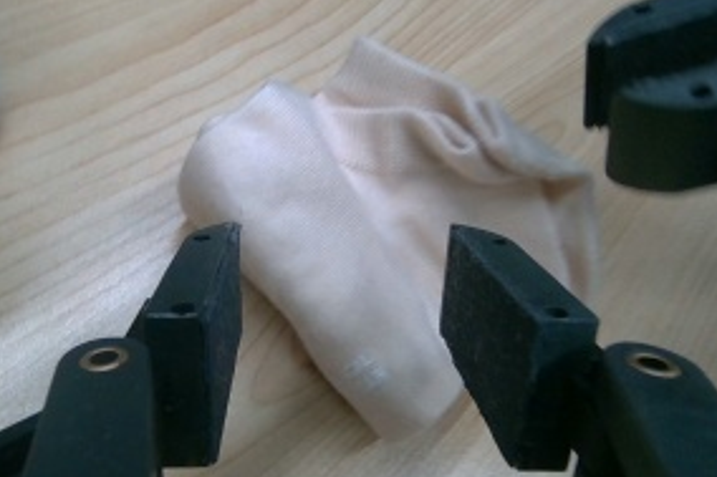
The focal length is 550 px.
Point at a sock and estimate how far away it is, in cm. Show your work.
Pixel: (349, 200)
Edges: (283, 317), (504, 113)
Size in pixels = √((504 - 283)² + (317 - 113)²) = 301 px
Actual size ≈ 6.8 cm
Depth = focal length · actual size / size in pixels = 550 · 6.8 / 301 = 12.4 cm
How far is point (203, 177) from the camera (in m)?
0.118
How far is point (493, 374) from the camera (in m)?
0.078
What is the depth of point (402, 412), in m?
0.110
